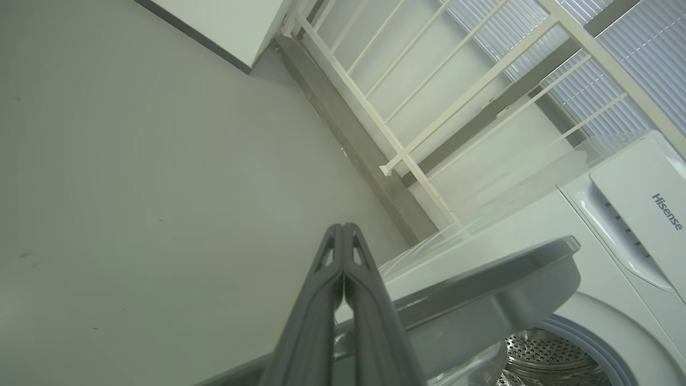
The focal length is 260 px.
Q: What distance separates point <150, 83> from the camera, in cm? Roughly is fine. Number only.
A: 85
